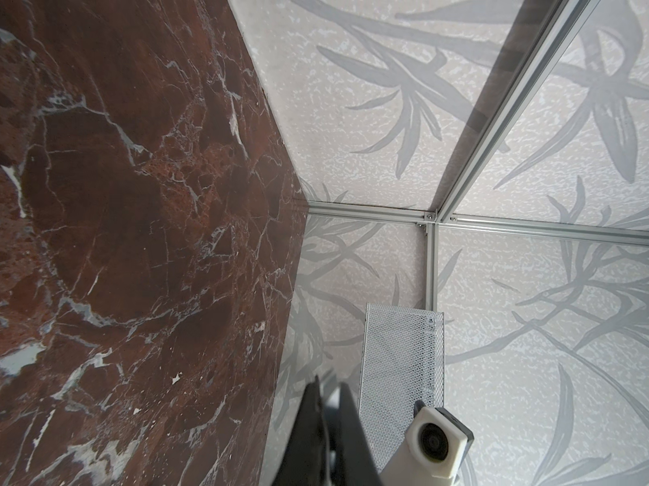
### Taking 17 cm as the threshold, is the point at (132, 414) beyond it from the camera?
yep

